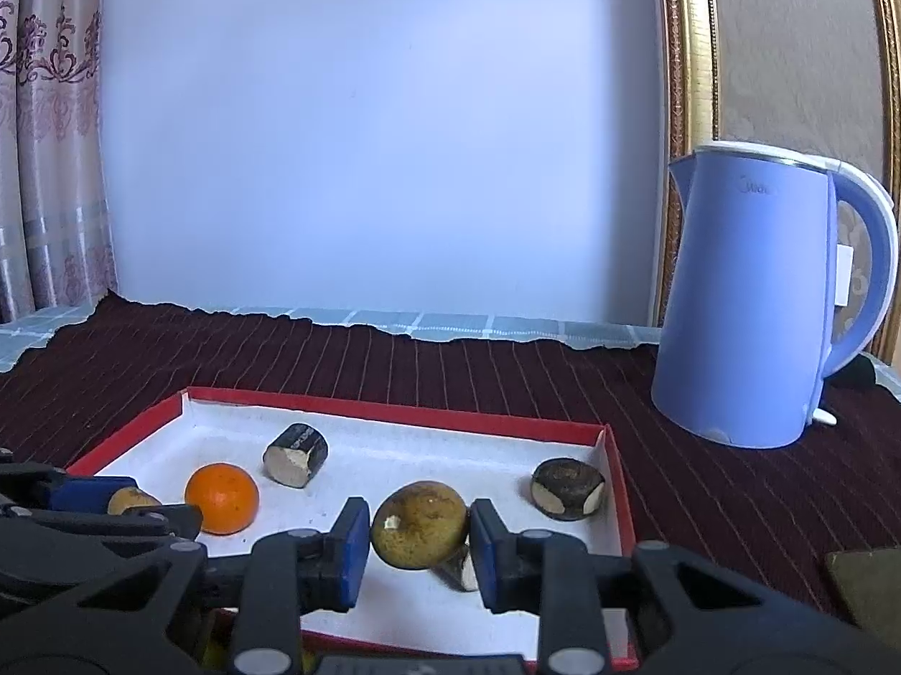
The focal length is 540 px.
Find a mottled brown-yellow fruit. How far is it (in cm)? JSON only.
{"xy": [420, 524], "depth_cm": 12.8}
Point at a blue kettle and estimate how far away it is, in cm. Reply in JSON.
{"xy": [747, 353], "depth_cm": 35.5}
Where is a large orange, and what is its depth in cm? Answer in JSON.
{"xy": [220, 488], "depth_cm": 27.9}
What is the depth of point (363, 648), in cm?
18.3
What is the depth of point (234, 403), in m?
0.389
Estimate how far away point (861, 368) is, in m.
0.441
